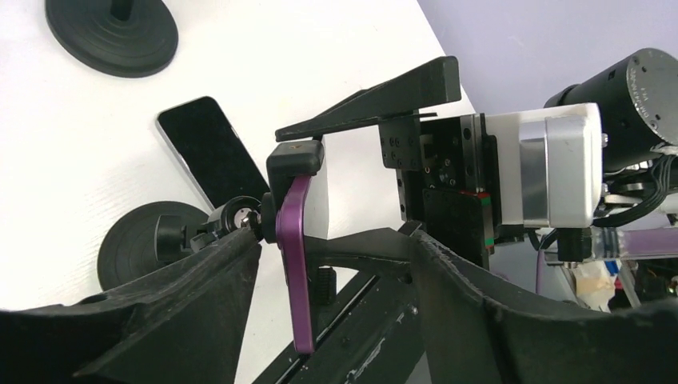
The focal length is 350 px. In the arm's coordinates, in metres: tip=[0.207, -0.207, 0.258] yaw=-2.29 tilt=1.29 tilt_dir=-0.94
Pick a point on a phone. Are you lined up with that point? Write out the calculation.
Phone: at (193, 126)
Spot straight below the gripper: (189, 276)
Offset right in the image ≈ -0.021 m
Offset up in the image ≈ 0.156 m
Image right, in the arm's axes = (cos(yaw), sin(yaw)) = (cos(-2.29), sin(-2.29)) = (-0.659, -0.752)
Image up, in the arm's axes = (-sin(yaw), cos(yaw)) = (0.752, -0.659)
Move = offset right × image right + offset up × image up = -0.021 × (-0.659, -0.752) + 0.156 × (0.752, -0.659) = (0.131, -0.087) m
Goal = tip + move = (0.207, -0.207) + (0.131, -0.087) = (0.338, -0.294) m
Length of the move = √(0.131² + (-0.087)²) = 0.157 m
Lined up (within 0.02 m)? 0.157 ≥ 0.02, so no
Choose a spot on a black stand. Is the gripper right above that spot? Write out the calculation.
Black stand: at (118, 34)
Spot straight below the gripper: (189, 276)
Offset right in the image ≈ -0.105 m
Offset up in the image ≈ 0.226 m
Image right, in the arm's axes = (cos(yaw), sin(yaw)) = (cos(-2.29), sin(-2.29)) = (-0.659, -0.752)
Image up, in the arm's axes = (-sin(yaw), cos(yaw)) = (0.752, -0.659)
Move = offset right × image right + offset up × image up = -0.105 × (-0.659, -0.752) + 0.226 × (0.752, -0.659) = (0.239, -0.070) m
Goal = tip + move = (0.207, -0.207) + (0.239, -0.070) = (0.446, -0.277) m
Length of the move = √(0.239² + (-0.070)²) = 0.249 m
Lined up (within 0.02 m)? 0.249 ≥ 0.02, so no
